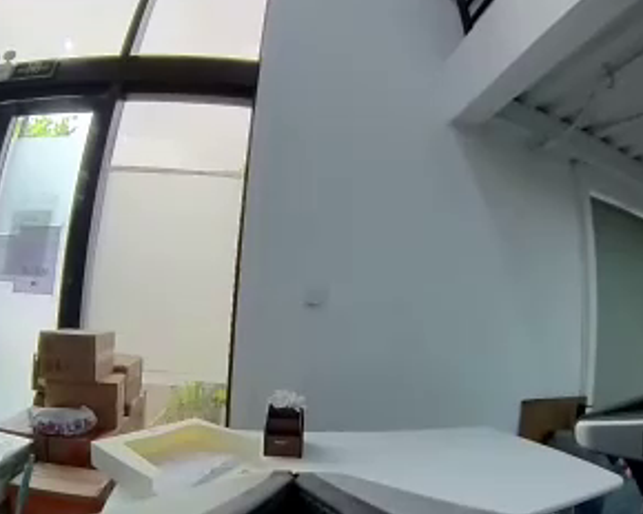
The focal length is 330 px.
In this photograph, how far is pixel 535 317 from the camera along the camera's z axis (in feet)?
6.206

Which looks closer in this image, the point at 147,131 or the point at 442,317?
the point at 442,317

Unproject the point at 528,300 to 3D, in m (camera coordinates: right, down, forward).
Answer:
(1.272, 0.232, 1.902)

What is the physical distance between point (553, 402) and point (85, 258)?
2.921 m

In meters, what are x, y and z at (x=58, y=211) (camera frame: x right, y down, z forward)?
(-1.552, -0.324, 1.671)

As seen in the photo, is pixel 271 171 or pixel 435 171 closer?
pixel 271 171

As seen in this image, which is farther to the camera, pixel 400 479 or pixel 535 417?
pixel 535 417

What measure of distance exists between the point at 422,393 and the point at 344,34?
2188mm

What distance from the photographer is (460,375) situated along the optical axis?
170.0 cm

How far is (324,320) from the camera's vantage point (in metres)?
1.598

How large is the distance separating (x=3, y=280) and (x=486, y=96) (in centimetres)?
305.6

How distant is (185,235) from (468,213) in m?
1.631

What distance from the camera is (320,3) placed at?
2036mm

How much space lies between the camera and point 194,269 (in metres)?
1.786

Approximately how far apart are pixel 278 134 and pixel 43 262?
1.546 meters

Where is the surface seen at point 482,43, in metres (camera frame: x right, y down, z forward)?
(0.962, -1.286, 1.800)

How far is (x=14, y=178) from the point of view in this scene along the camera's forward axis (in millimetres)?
1647

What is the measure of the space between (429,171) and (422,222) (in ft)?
1.042

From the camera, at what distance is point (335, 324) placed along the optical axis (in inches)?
63.20

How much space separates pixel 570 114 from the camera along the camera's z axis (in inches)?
80.03

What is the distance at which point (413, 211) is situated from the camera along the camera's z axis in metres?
1.826
